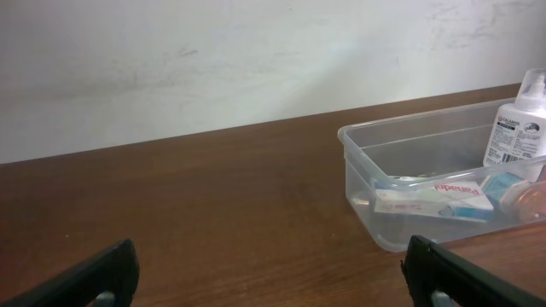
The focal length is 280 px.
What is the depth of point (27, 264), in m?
0.332
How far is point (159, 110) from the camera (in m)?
0.584
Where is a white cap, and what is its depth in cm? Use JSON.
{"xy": [531, 97], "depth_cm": 32.7}
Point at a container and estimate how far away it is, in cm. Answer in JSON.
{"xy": [427, 145], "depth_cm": 38.2}
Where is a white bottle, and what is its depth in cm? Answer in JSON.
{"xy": [516, 143], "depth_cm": 34.8}
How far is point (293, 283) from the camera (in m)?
0.278
